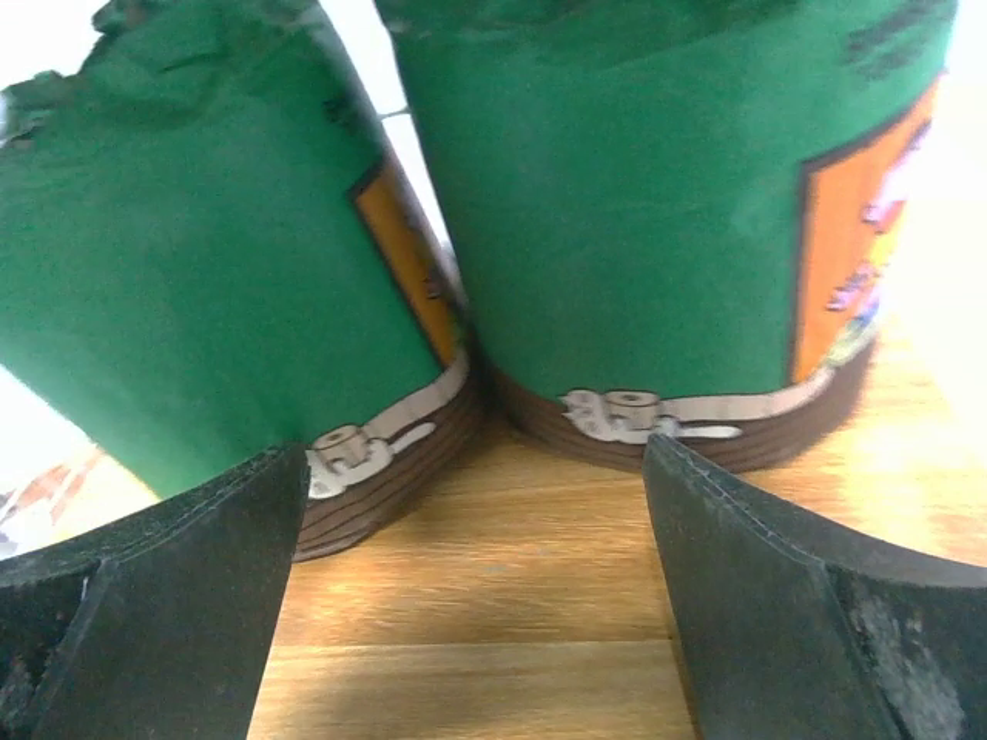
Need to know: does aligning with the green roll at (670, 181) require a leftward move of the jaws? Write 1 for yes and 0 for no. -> 0
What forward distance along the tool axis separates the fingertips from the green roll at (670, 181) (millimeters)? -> 15 millimeters along the approach axis.
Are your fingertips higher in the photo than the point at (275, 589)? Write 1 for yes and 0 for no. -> 1.
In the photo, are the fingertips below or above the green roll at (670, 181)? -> In the photo, the fingertips are below the green roll at (670, 181).
